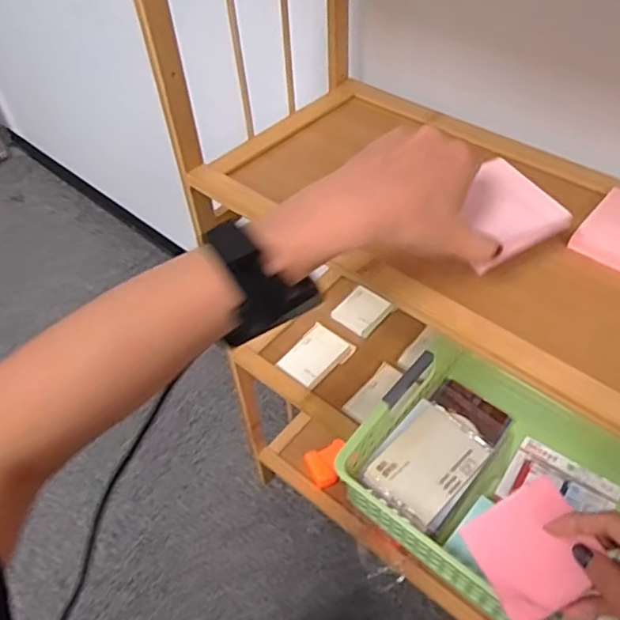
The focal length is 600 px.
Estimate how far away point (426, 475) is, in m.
0.60
